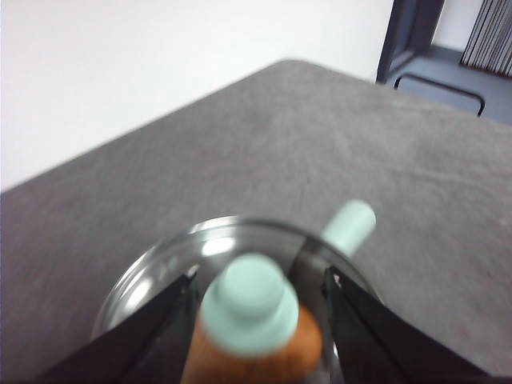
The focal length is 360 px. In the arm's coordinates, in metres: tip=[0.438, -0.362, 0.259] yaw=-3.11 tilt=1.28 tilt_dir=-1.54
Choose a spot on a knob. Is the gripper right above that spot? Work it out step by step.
Knob: pixel (249, 308)
Where the gripper would land: (263, 354)
Gap right in the image ≈ -0.006 m
Gap up in the image ≈ 0.010 m
Image right, in the arm's axes = (cos(yaw), sin(yaw)) = (cos(-3.11), sin(-3.11)) = (-1.000, -0.032)
Image up, in the arm's axes = (-sin(yaw), cos(yaw)) = (0.032, -1.000)
Move = gap right × image right + gap up × image up = -0.006 × (-1.000, -0.032) + 0.010 × (0.032, -1.000) = (0.006, -0.010) m
Goal = tip + move = (0.438, -0.362) + (0.006, -0.010) = (0.444, -0.372) m
Length of the move = √(0.006² + (-0.010)²) = 0.012 m
Lined up (within 0.02 m)? 0.012 < 0.02, so yes
